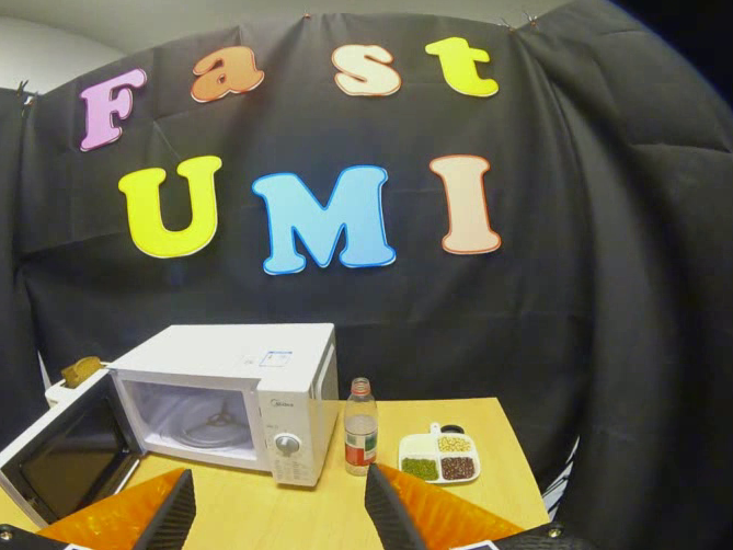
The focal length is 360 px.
Q1. Distance of pixel (x=398, y=134) relative to pixel (x=334, y=222) (inches)? Tell me briefly.
A1. Roughly 13.1 in.

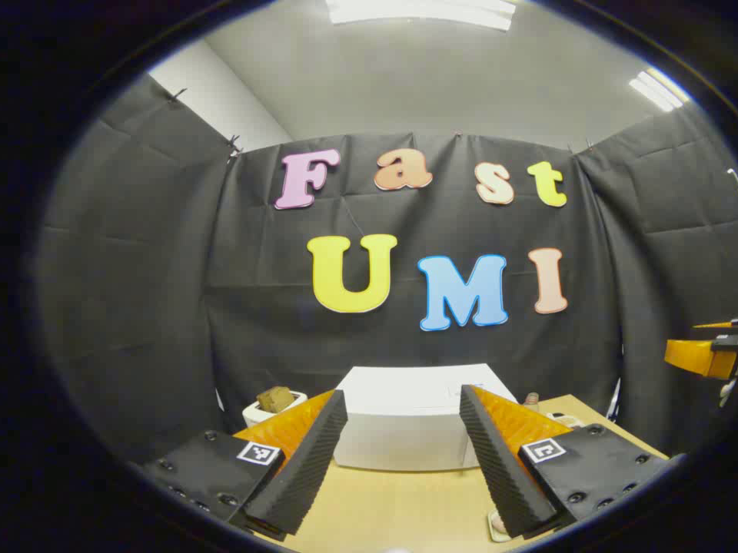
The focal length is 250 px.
Q2. Distance of pixel (x=523, y=290) relative to pixel (x=374, y=248) (inches)? Tell me briefly.
A2. Roughly 26.7 in.

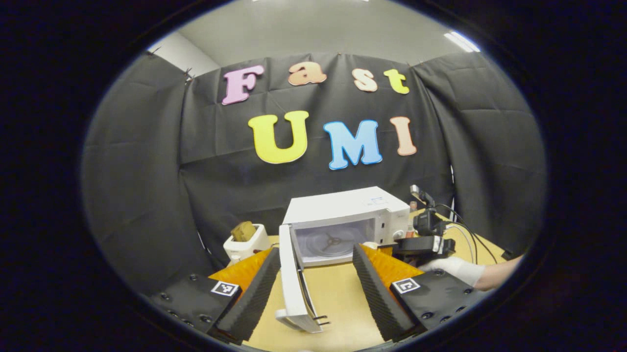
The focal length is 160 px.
Q3. Distance of pixel (x=403, y=99) relative to pixel (x=411, y=153) (inches)? Tell me briefly.
A3. Roughly 20.5 in.

